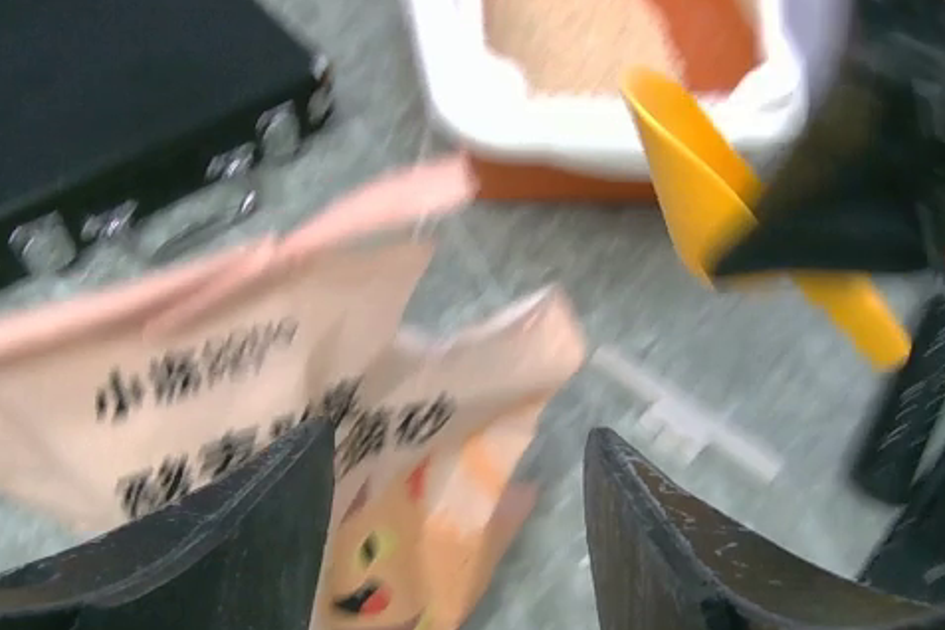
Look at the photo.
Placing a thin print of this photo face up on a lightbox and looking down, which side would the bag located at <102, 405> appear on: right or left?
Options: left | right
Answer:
left
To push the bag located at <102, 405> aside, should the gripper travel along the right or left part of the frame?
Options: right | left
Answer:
left
